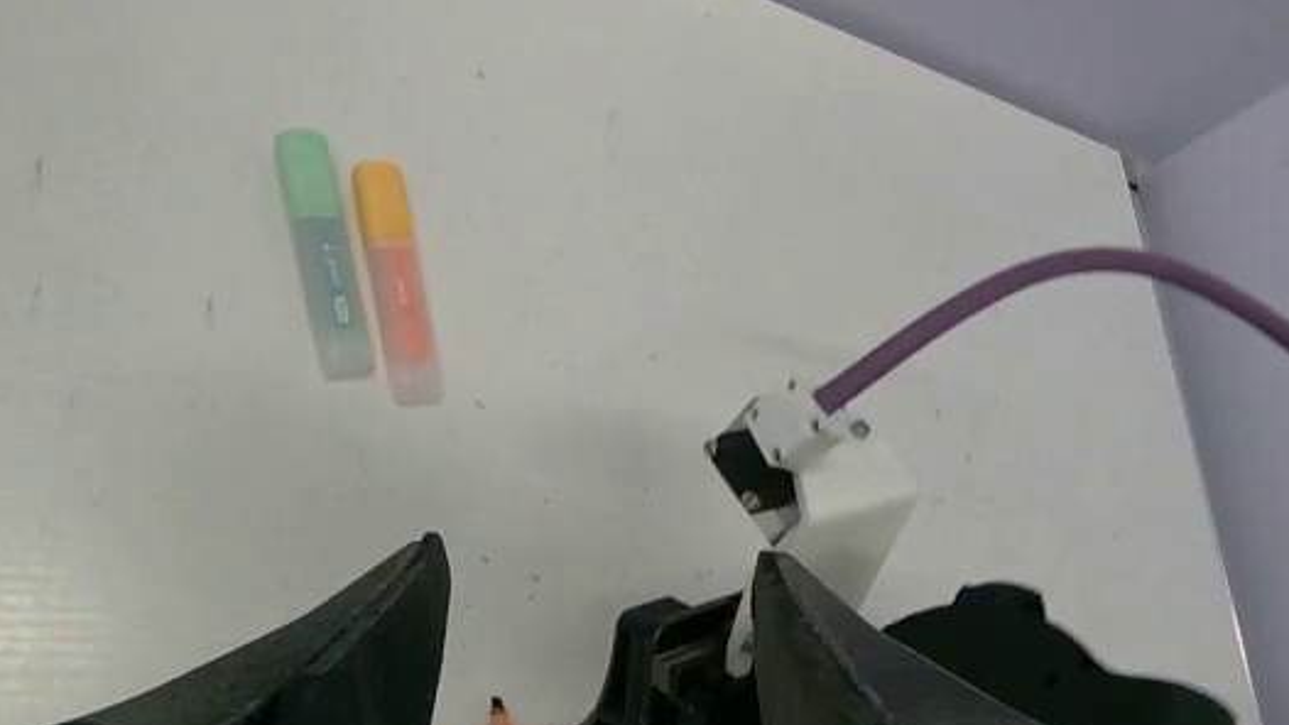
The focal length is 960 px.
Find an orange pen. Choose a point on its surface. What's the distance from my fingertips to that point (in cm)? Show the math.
Where the fingertips would meet: pixel (600, 568), depth ≈ 14.9 cm
Orange pen: pixel (410, 356), depth ≈ 44.3 cm
Forward = object depth − fingertip depth = 44.3 − 14.9 = 29.4 cm
Right of the fingertips ≈ -9.9 cm
Down from the fingertips ≈ -6.3 cm
Total distance = √(forward² + right² + down²) = √(29.4² + (-9.9)² + (-6.3)²) = 31.7 cm
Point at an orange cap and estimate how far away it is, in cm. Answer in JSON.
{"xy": [378, 180], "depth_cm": 45.6}
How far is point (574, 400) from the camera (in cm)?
49.2
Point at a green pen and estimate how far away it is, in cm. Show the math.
Position in the image: (307, 172)
Opposite edges: (297, 130), (349, 377)
Span in the image = √((349 − 297)² + (377 − 130)²) = 252 px
Actual span ≈ 11.9 cm
Depth = focal length × actual span / span in the image = 960 × 11.9 / 252 = 45.3 cm
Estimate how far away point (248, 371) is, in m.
0.414
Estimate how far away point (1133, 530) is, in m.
0.695
